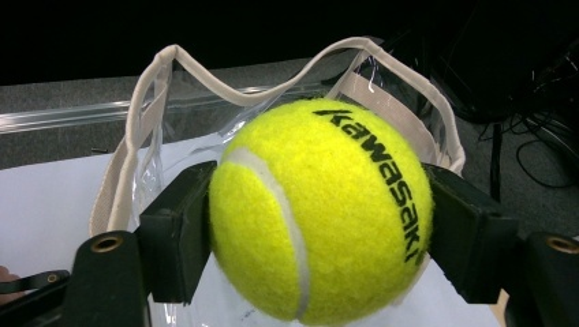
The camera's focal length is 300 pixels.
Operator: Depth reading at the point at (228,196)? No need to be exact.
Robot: It's 6 cm away.
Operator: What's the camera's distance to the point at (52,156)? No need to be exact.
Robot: Roughly 109 cm.
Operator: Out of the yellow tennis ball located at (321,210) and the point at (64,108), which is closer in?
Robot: The yellow tennis ball located at (321,210), I think.
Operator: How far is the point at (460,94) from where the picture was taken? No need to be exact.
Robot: Approximately 149 cm.
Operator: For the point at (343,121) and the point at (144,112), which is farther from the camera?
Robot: The point at (144,112) is deeper.
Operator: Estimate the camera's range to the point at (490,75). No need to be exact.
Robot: Estimated at 133 cm.
